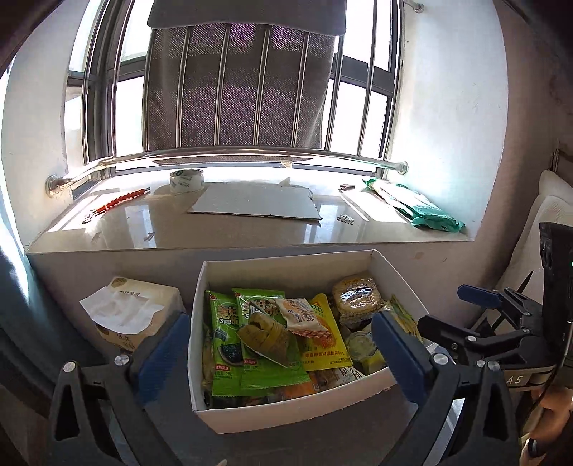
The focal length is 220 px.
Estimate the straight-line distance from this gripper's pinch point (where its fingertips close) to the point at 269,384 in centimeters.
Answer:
13.3

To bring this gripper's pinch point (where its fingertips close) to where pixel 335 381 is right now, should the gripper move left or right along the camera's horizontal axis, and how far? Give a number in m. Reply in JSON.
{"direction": "right", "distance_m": 0.068}

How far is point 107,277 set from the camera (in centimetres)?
30.4

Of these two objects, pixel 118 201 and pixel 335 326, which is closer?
pixel 335 326

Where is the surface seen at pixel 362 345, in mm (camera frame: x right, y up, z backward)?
(115, -139, -280)

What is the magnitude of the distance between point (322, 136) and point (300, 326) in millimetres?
682

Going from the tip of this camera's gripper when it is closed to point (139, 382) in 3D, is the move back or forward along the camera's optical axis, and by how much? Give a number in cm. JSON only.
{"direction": "back", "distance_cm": 7.2}

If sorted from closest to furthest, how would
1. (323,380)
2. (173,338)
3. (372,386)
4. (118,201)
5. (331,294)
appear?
(173,338), (372,386), (323,380), (331,294), (118,201)

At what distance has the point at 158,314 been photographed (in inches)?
9.83

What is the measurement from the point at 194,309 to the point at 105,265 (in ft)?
0.76

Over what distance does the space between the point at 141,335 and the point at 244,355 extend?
0.14 meters

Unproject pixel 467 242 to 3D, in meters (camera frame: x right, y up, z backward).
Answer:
(0.546, 0.017, -0.480)

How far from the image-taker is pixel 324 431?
20.7 cm

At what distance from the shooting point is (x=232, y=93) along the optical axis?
55.5 centimetres

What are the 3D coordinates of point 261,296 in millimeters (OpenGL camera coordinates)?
(-28, -65, -296)

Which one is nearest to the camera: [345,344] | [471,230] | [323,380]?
[323,380]

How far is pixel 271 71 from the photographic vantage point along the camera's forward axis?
0.53 metres

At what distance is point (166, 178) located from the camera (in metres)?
0.62

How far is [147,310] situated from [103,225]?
0.26 metres

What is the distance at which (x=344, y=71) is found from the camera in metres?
0.56

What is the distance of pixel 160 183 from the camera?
58.5 cm

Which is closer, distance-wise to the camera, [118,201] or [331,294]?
[331,294]

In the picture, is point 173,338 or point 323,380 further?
point 323,380

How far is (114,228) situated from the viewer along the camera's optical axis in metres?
0.35

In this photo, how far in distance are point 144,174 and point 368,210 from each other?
2.575 feet

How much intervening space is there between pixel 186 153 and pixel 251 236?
460mm

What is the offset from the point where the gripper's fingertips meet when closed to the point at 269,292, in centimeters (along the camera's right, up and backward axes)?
(-1.9, -2.8, -18.2)
